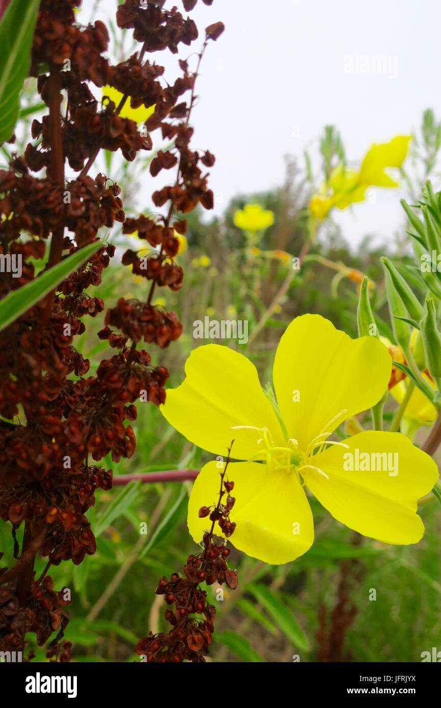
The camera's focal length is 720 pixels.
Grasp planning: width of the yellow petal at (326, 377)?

3.0 cm

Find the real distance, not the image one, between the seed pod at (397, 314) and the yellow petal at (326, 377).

3.4 cm

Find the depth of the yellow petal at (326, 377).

18.5 cm

